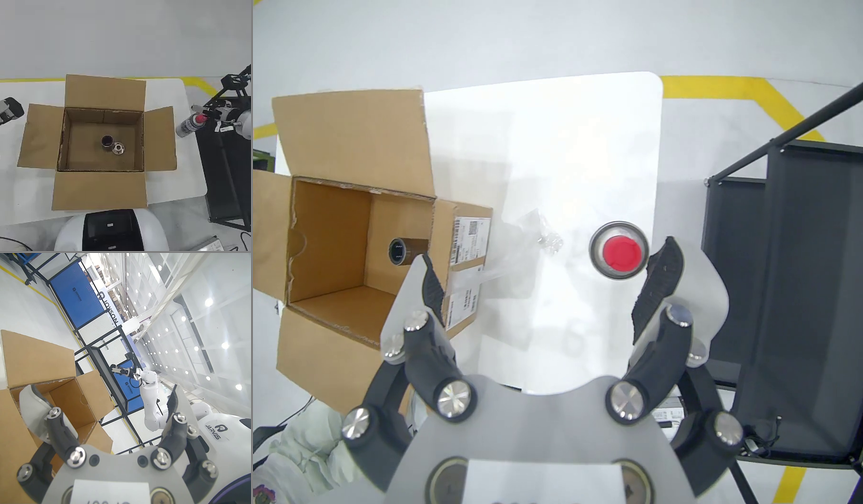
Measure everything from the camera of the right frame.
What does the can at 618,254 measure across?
60 mm

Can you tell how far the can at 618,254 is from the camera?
207 mm

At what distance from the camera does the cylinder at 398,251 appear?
406 mm

